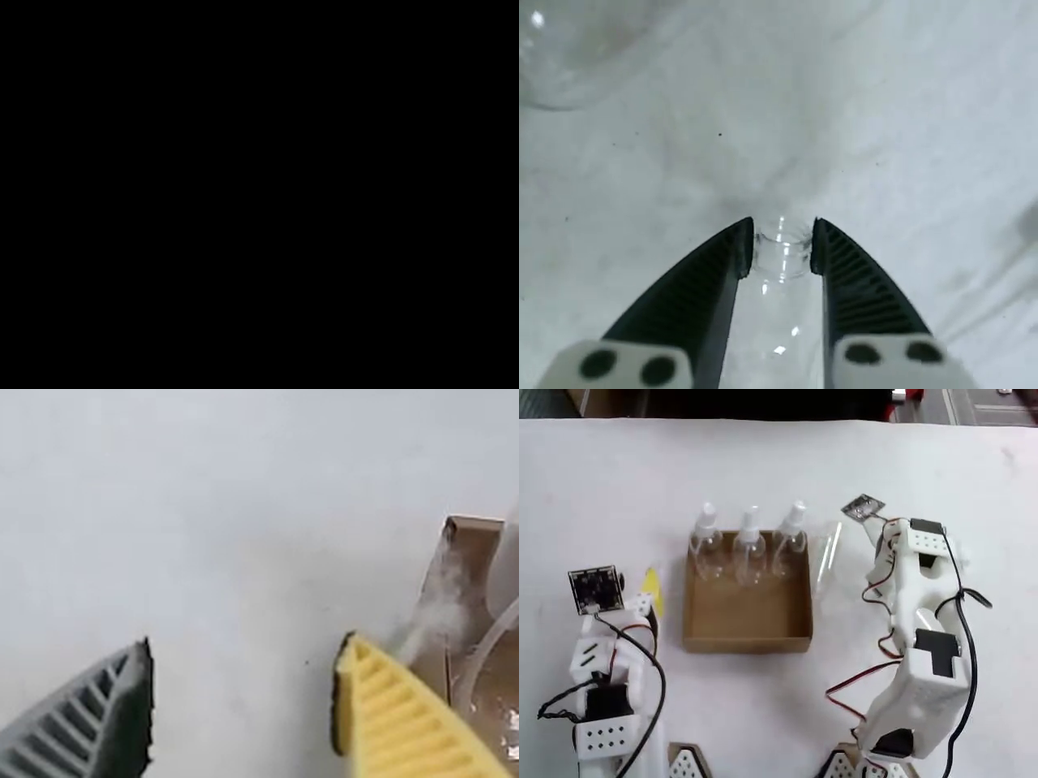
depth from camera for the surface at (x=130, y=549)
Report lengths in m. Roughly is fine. 0.30 m
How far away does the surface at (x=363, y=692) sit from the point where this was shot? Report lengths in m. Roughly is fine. 0.13 m
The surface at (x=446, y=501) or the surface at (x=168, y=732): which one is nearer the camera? the surface at (x=168, y=732)
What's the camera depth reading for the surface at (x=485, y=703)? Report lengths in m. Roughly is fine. 0.24 m
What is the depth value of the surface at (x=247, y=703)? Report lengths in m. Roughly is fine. 0.26 m
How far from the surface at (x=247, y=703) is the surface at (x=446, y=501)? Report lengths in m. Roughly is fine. 0.13 m
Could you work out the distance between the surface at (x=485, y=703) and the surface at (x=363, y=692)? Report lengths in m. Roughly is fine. 0.12 m
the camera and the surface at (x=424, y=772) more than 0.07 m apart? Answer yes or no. yes
